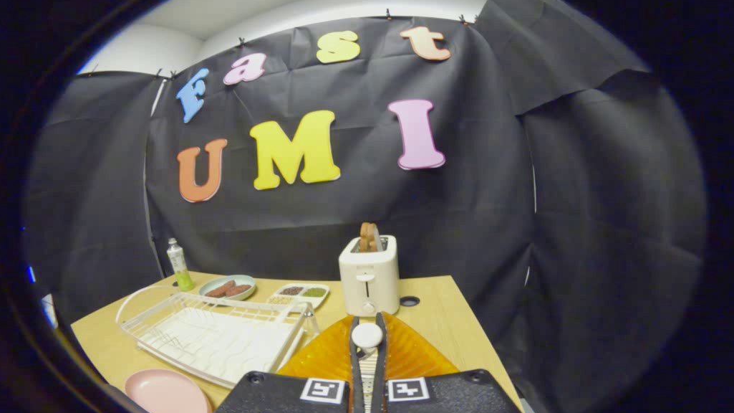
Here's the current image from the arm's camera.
(1) Is the point at (x=470, y=315) nearer to the camera than the point at (x=482, y=119), or the other way round?
Solution: point at (x=470, y=315)
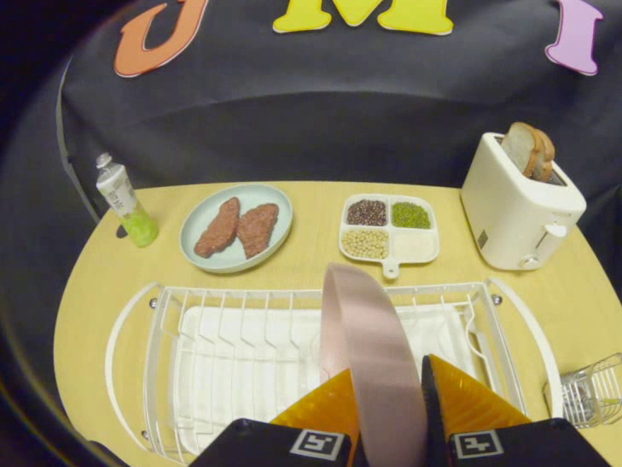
(2) Is the point at (x=209, y=132) nearer to the camera than the point at (x=581, y=338), or the other way round?
Solution: point at (x=581, y=338)
